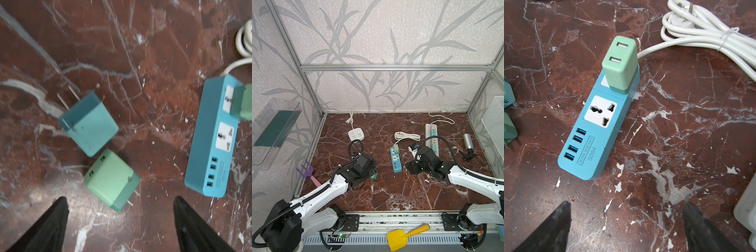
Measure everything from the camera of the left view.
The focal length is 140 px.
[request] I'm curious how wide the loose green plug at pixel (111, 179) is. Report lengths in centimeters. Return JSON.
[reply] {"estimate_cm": 5.1}
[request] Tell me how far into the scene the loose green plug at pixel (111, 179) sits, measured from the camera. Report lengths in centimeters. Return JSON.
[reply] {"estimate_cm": 14.3}
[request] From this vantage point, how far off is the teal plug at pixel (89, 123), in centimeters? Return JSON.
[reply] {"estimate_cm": 13.2}
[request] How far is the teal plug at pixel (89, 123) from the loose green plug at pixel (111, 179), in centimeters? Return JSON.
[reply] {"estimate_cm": 5.6}
